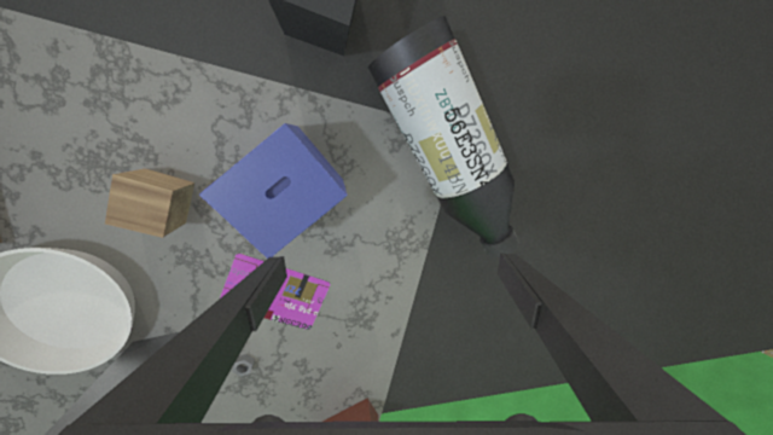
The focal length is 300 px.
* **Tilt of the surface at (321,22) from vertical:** 0°
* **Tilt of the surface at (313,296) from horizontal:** 0°
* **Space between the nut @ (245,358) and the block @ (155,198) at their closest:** 134 millimetres
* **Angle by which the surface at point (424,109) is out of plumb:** 58°
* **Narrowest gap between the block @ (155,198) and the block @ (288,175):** 31 millimetres
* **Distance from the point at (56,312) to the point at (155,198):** 146 millimetres
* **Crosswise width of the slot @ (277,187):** 6 millimetres
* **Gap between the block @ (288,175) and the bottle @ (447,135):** 58 millimetres
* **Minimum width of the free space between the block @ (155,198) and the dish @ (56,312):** 42 millimetres
